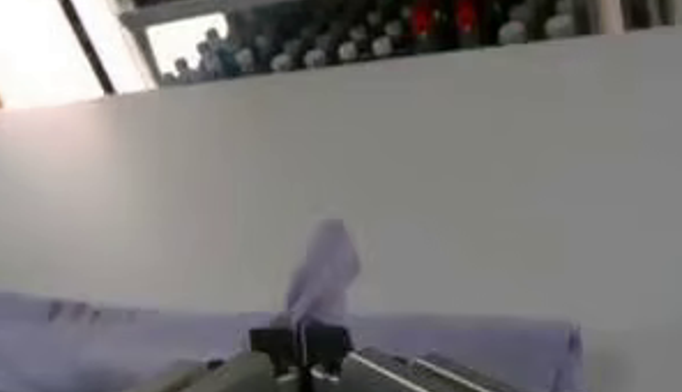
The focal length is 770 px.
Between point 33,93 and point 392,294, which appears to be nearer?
point 392,294

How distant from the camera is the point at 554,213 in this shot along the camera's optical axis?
1.322 feet

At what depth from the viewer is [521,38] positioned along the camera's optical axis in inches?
44.86

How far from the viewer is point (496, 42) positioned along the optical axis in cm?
118.5

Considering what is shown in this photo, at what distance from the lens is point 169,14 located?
142.9 centimetres

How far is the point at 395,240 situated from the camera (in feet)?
1.411

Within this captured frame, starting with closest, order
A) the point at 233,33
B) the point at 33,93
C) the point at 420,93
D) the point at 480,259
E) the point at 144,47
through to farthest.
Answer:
the point at 480,259, the point at 420,93, the point at 233,33, the point at 144,47, the point at 33,93

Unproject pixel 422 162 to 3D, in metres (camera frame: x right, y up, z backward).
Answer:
(0.050, 0.021, -0.487)

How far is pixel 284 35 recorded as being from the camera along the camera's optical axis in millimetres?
1470

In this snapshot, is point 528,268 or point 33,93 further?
point 33,93

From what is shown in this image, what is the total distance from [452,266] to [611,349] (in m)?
0.096

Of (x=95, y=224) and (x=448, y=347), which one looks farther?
(x=95, y=224)

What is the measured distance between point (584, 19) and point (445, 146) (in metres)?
0.574

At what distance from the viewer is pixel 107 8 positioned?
2420 mm

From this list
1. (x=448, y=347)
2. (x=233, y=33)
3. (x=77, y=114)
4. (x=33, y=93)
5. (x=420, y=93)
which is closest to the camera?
(x=448, y=347)

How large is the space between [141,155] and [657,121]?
415 millimetres

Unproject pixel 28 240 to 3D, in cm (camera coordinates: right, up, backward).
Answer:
(-25.2, -3.6, -59.6)

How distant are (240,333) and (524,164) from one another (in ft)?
0.612

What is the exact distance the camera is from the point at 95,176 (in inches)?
25.83

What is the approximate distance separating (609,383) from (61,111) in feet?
2.322

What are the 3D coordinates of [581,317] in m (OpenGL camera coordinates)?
(0.103, -0.052, -0.340)

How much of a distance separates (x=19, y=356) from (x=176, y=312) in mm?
92

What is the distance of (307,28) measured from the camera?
4.776 feet
